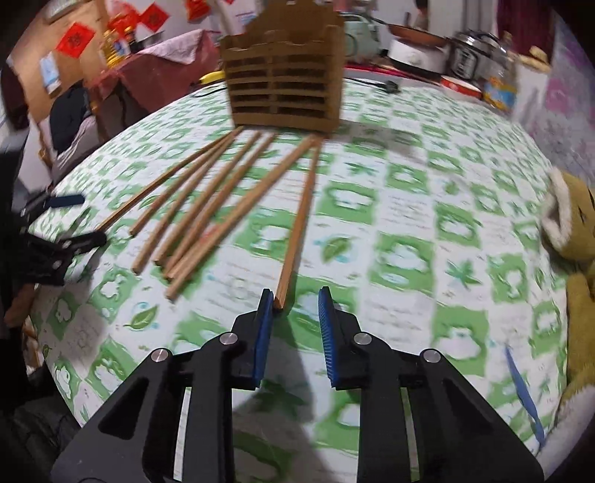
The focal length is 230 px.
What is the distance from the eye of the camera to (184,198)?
19.2 cm

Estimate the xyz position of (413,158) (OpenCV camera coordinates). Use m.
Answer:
(0.124, -0.085, 0.213)

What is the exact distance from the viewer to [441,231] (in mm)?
149

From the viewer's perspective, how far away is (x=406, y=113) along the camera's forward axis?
307 millimetres

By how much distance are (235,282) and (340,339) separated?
0.264 feet

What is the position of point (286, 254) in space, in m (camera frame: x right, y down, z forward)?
(-0.007, 0.011, 0.145)

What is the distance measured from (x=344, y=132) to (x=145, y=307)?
27.3 centimetres

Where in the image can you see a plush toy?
(575, 238)

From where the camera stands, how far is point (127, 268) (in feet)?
0.471

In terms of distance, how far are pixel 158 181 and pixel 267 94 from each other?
0.161m

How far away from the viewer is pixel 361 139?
24.2 centimetres

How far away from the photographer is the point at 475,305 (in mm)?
109

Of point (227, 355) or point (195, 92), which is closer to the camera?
point (227, 355)

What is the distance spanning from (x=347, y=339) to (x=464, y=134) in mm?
368

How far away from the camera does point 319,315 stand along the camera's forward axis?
112 millimetres

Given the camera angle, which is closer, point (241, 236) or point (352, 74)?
point (241, 236)

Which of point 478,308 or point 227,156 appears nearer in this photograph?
point 478,308

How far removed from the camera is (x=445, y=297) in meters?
0.117
